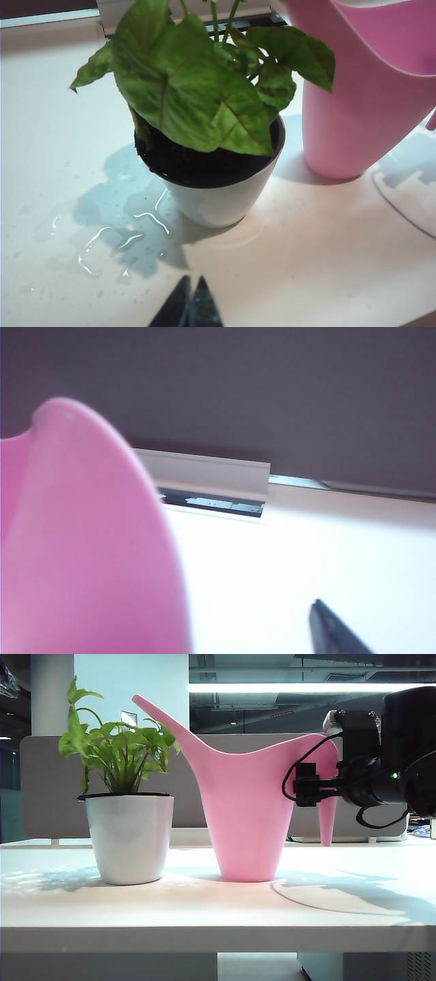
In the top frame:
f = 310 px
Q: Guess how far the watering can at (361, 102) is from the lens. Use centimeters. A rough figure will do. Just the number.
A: 29
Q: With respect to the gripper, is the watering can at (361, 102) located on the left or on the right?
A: right
